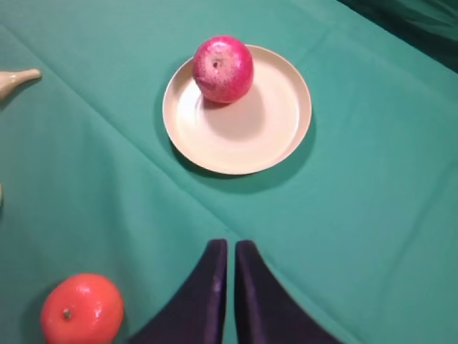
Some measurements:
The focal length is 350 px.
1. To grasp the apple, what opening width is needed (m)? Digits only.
0.070
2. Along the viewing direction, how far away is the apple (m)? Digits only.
0.397
